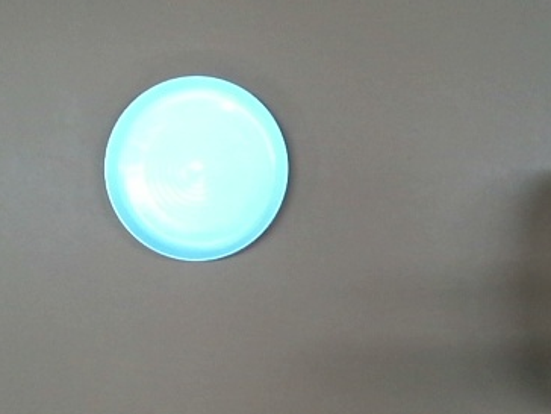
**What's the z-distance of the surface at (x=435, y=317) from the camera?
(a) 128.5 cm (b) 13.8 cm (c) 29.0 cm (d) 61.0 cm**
(d) 61.0 cm

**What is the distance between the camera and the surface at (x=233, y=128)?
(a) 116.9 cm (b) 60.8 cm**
(b) 60.8 cm

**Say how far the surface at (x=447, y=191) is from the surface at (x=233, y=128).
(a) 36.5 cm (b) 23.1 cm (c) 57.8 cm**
(b) 23.1 cm

